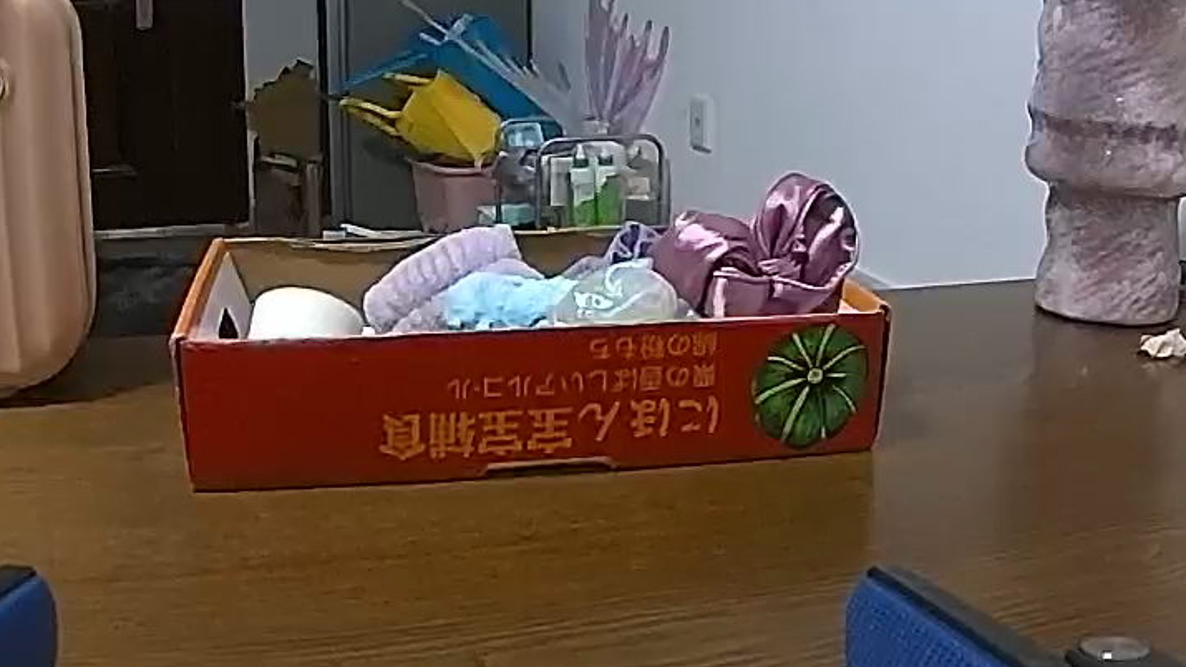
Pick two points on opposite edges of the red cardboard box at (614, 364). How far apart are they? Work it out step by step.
True size ≈ 32.3 cm
Edge pixels: (174, 364), (884, 364)
Apparent size = 884 − 174 = 710 px
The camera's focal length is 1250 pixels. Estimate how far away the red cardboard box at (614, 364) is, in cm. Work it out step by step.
Depth = focal length × true size / apparent size = 1250 × 32.3 / 710 = 56.9 cm
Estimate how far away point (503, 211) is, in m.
2.60
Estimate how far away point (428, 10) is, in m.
3.22
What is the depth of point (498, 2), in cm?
325.6
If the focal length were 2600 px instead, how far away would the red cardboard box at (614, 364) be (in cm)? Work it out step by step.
Depth = focal length × true size / apparent size = 2600 × 32.3 / 710 = 118.3 cm
